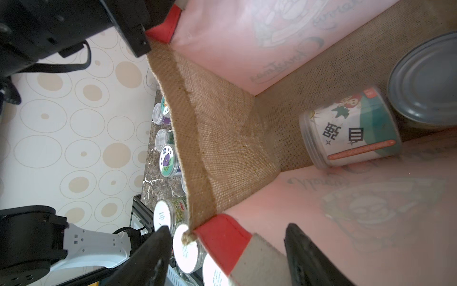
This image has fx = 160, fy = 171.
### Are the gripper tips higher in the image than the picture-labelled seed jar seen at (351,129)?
No.

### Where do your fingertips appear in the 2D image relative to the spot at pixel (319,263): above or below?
In the 2D image, the fingertips are above the spot at pixel (319,263).

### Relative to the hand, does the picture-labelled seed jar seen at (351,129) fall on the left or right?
It's right for the picture-labelled seed jar seen at (351,129).

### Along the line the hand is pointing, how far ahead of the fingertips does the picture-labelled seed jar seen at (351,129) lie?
107 mm along the approach axis.

